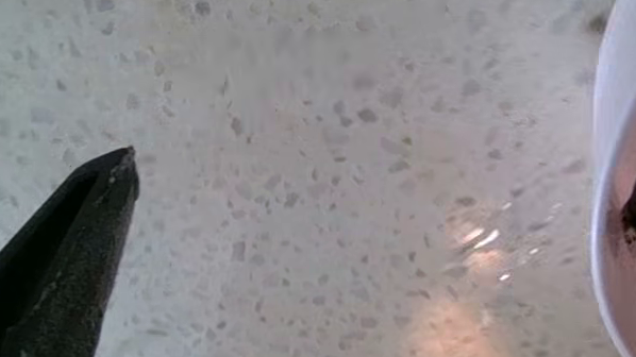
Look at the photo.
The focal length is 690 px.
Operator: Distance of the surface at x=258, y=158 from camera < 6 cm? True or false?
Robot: false
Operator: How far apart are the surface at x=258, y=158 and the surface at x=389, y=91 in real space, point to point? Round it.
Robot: It's about 3 cm.
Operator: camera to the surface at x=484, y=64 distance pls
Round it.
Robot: 14 cm.
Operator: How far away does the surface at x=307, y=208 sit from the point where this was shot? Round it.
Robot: The camera is 16 cm from the surface at x=307, y=208.
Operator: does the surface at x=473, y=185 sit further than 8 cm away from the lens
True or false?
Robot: true
